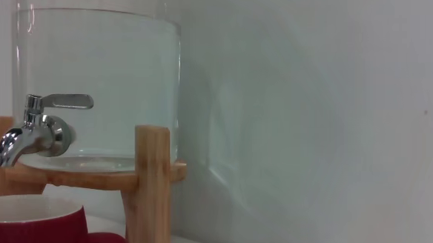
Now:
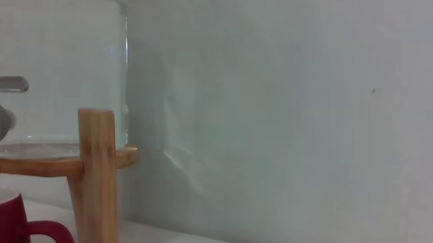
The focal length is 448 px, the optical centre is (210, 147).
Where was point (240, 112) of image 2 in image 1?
[288, 130]
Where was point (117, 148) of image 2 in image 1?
[170, 164]
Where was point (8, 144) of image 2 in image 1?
[69, 158]
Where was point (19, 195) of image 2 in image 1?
[82, 208]
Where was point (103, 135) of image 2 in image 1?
[159, 151]
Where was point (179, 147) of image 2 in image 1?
[225, 163]
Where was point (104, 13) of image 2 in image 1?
[161, 34]
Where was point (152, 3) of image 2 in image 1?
[202, 23]
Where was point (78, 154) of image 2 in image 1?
[133, 169]
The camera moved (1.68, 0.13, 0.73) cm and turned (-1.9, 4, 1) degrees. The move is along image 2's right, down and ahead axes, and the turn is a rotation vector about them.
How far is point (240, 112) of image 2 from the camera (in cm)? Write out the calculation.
Same point in image 1: (288, 130)
Lens distortion: small
Without the rotation = (288, 130) rotated by (1.9, -4, -1) degrees = (256, 114)
Parallax in x = 256 - 240 = 16 px
Pixels from centre = 256 - 210 = 46 px
Depth = (focal length * move right - pixels from centre * move ahead) / parallax = (448 * 1.68 - 46 * 0.73) / 16 = (752.64 - 33.58) / 16 = 719.06 / 16 = 44.9 cm
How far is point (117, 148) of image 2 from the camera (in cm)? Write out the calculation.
Same point in image 1: (170, 164)
Lens distortion: small
Without the rotation = (170, 164) rotated by (1.9, -4, -1) degrees = (138, 150)
Parallax in x = 138 - 117 = 21 px
Pixels from centre = 138 - 210 = -72 px
Depth = (focal length * move right - pixels from centre * move ahead) / parallax = (448 * 1.68 - (-72) * 0.73) / 21 = (752.64 - (-52.56)) / 21 = 805.2 / 21 = 38.3 cm
